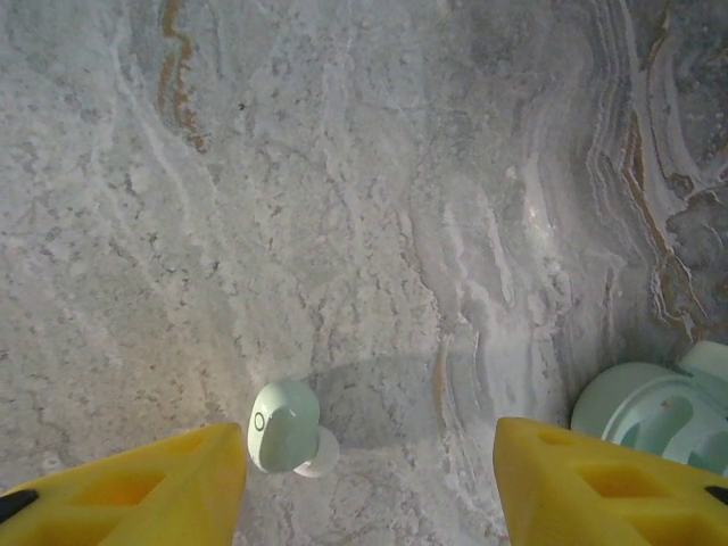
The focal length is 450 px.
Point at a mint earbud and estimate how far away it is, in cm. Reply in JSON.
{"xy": [284, 425], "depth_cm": 10.0}
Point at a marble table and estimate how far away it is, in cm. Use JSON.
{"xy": [341, 171], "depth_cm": 10.1}
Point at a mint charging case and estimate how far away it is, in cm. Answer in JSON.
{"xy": [654, 415], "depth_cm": 12.2}
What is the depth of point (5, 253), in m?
0.087
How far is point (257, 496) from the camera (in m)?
0.114
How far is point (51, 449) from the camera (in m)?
0.098
